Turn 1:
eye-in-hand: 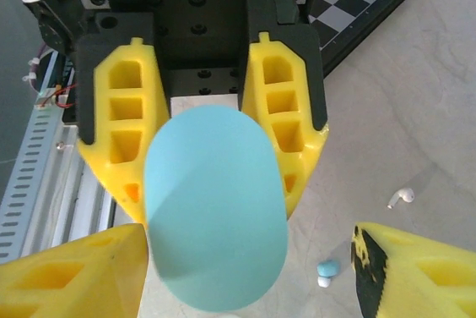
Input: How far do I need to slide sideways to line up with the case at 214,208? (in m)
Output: left: 0.009m
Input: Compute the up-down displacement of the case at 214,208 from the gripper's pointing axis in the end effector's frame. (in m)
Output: up: 0.011m
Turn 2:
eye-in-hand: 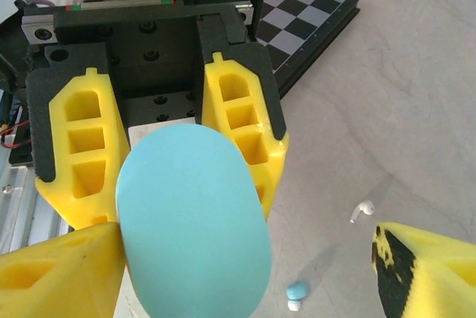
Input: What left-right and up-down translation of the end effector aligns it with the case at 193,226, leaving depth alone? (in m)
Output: left: 0.015m; up: 0.008m
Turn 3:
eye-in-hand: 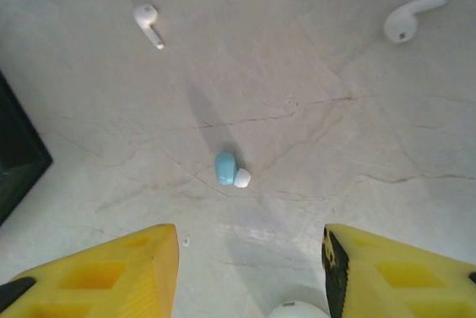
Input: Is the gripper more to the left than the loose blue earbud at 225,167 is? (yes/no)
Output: no
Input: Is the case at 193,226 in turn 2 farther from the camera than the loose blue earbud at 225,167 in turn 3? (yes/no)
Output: no
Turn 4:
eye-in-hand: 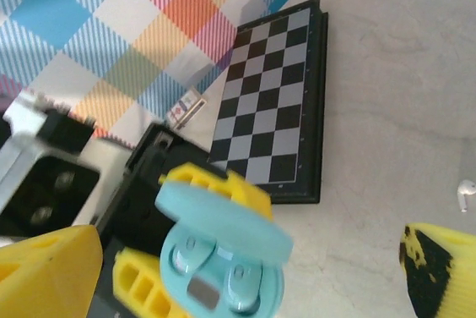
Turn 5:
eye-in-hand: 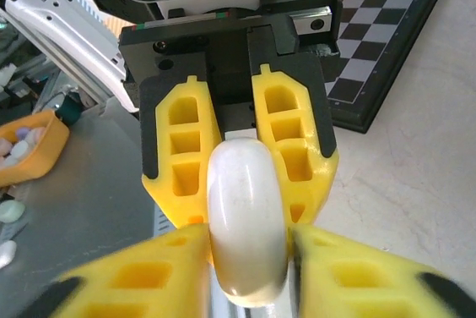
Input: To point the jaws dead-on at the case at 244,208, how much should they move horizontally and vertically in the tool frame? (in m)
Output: left: 0.001m; up: 0.015m
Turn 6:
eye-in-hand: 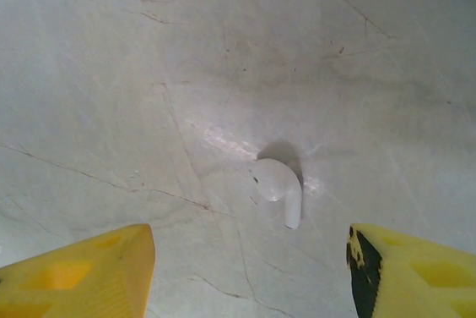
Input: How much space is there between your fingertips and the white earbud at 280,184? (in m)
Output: 0.042m
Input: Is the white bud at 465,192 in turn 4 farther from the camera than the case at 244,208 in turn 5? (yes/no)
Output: yes
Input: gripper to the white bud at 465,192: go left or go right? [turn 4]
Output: right
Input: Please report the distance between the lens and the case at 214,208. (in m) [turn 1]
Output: 0.090m
